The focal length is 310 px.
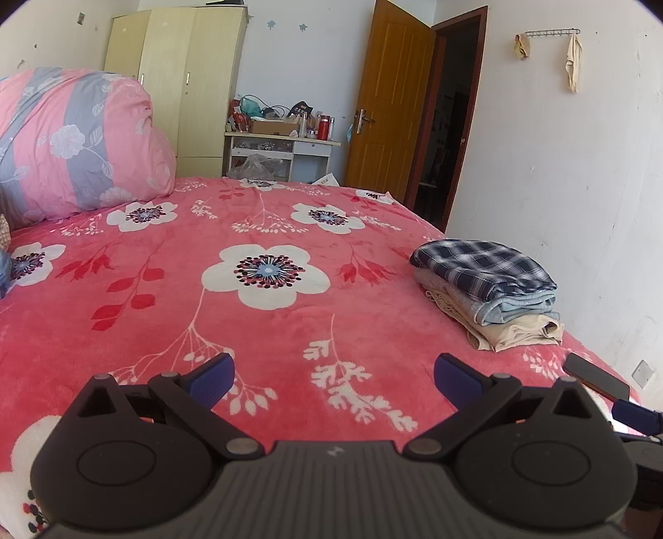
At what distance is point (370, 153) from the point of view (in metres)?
2.313

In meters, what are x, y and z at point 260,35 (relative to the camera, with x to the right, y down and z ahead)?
(-0.609, -2.067, 1.884)

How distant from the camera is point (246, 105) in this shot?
206.1 centimetres

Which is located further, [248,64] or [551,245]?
[248,64]

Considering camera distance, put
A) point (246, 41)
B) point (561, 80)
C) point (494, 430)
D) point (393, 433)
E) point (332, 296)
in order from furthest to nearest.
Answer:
point (246, 41), point (561, 80), point (332, 296), point (393, 433), point (494, 430)

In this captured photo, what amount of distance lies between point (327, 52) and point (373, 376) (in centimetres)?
267.9

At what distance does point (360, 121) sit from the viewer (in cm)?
211.0

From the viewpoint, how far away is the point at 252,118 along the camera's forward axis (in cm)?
200.2

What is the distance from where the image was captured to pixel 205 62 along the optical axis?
1608mm

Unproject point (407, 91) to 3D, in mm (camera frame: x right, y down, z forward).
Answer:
(631, -1652, 2219)

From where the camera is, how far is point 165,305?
1.466ft

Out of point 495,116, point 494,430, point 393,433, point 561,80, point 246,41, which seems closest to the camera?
point 494,430

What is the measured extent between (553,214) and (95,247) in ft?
5.892

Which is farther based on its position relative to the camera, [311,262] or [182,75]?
[182,75]

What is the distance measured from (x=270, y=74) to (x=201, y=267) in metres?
2.290

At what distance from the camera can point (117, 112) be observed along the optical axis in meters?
0.663

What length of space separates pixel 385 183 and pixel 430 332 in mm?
2307

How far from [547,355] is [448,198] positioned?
188.9 cm

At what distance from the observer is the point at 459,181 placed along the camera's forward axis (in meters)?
1.989

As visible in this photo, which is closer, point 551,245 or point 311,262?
point 311,262

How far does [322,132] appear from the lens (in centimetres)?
215.0

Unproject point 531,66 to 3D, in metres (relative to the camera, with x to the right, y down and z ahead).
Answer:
(1.136, -1.249, 1.155)

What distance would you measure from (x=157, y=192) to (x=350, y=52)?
7.162 feet
